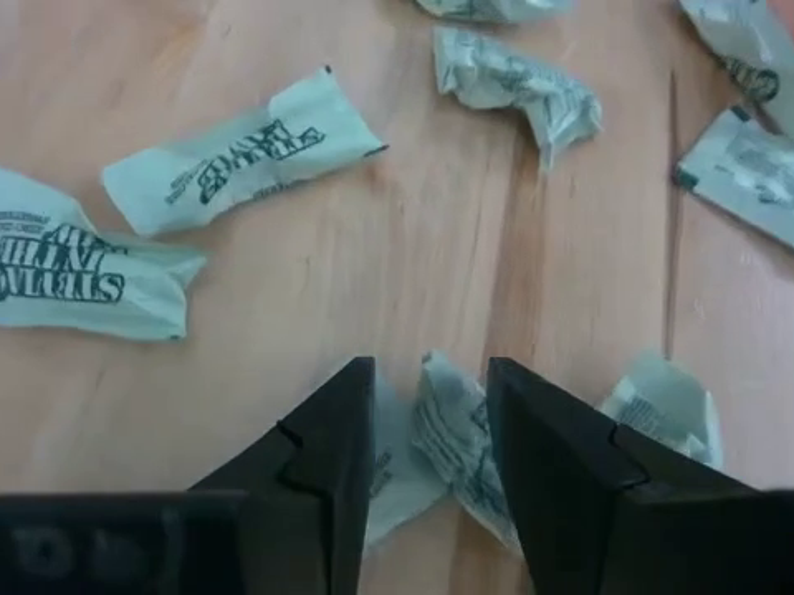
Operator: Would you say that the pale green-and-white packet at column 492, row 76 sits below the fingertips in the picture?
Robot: No
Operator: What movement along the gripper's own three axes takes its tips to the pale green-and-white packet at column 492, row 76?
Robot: Right: 1.4 cm, then up: 6.0 cm, then forward: 4.8 cm
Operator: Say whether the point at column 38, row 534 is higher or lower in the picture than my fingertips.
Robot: Lower
